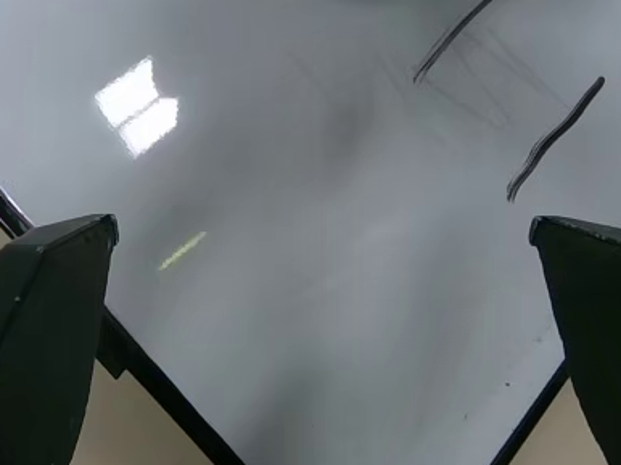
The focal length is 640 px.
The depth of point (415,55) is 7.3 in.
The actual distance between the drawings at (454,32) and point (415,55) is close to 0.7 in.
Relative to the camera, point (399,100) sits at a depth of 7.1 in.
In the real scene, point (399,100) and point (319,163) are separated by 1.3 in, point to point.
Measured from the camera, the drawings at (454,32) is 7.5 in away.
In camera coordinates, point (396,314) has a depth of 6.7 in.
The range from the camera to point (538,185) is 7.7 in.
From the viewpoint of this photo, point (472,401) is 6.9 in away.
